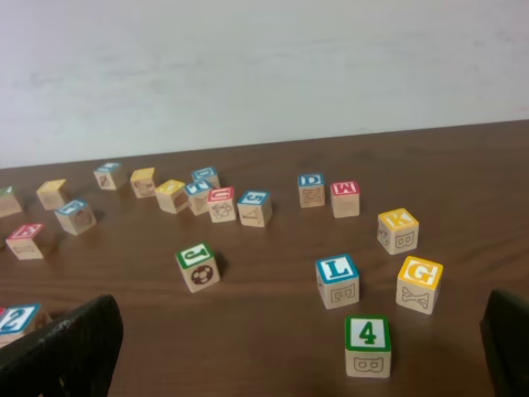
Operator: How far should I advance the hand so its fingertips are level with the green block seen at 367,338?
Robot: 110 millimeters
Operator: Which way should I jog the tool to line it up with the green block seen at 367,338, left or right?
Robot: right
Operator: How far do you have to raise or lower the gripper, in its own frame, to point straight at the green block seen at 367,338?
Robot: 118 millimeters down
